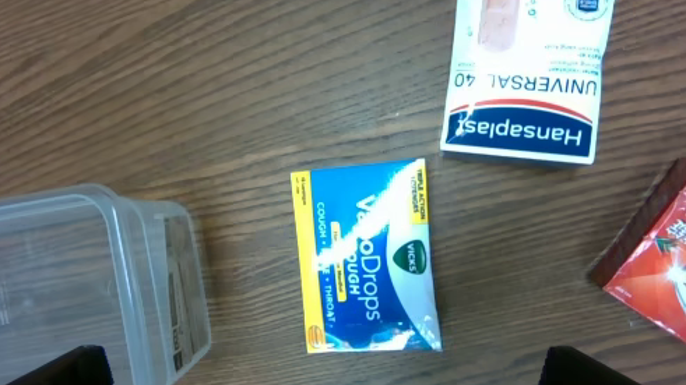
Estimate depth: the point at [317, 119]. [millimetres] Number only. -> 304
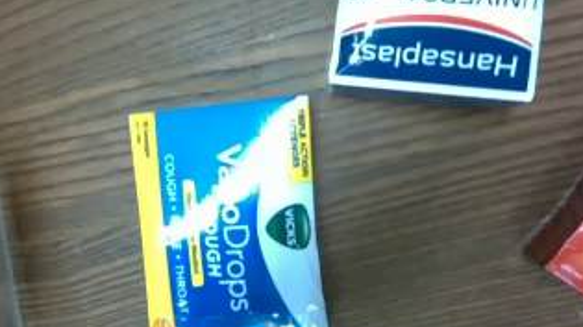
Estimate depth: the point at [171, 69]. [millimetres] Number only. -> 294
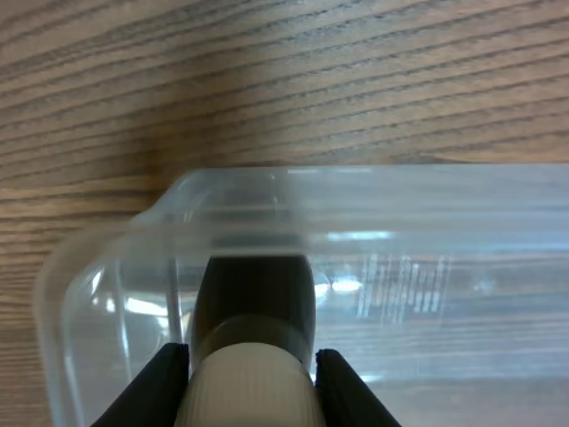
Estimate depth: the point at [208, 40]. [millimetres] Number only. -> 162
